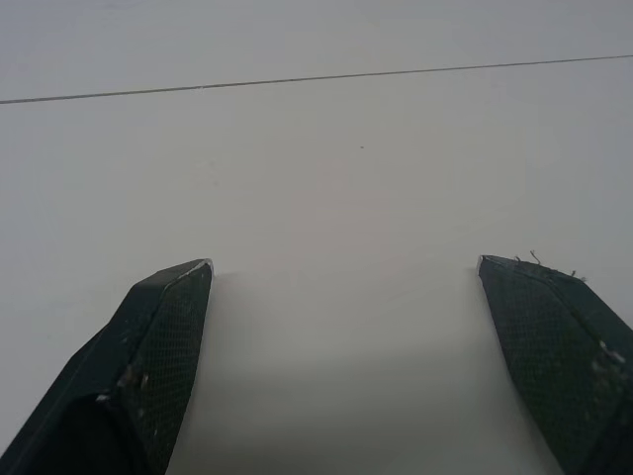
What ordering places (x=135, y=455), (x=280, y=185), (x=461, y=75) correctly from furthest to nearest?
(x=461, y=75)
(x=280, y=185)
(x=135, y=455)

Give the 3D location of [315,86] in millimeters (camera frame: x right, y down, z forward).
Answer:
(0, -68, 173)

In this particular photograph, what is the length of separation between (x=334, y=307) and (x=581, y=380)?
0.179ft

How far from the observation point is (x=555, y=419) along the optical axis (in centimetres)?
7.0

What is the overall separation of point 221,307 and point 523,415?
0.075 meters

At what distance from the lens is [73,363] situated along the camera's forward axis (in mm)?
61

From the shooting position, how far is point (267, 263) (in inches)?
4.32

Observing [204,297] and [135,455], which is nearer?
[135,455]

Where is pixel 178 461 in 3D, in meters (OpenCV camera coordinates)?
(-0.028, 0.045, 0.080)

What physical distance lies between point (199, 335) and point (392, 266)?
0.054 meters

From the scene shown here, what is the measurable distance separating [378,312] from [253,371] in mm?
34

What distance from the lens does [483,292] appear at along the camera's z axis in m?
0.104

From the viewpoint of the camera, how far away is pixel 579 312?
0.214 feet

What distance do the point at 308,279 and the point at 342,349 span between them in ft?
0.070

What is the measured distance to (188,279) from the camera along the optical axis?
82 millimetres

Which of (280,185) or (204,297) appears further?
(280,185)

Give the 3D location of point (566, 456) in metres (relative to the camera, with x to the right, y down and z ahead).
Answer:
(0.044, 0.038, 0.067)

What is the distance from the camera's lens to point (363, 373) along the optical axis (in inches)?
3.61

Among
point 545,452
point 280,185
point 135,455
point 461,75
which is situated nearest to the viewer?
point 135,455

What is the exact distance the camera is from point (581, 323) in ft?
0.209

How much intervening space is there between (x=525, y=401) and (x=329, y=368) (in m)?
0.042

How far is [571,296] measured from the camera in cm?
6.8
